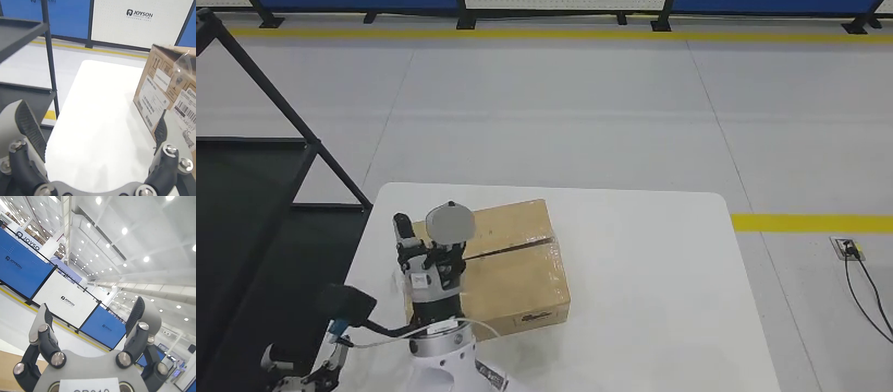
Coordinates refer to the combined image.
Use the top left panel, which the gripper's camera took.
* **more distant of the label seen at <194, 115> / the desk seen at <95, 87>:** The desk.
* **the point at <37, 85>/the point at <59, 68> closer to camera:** The point at <37, 85>.
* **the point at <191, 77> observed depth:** 20.9 centimeters.
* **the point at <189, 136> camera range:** 21.1 centimeters.
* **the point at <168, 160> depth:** 6.9 centimeters.
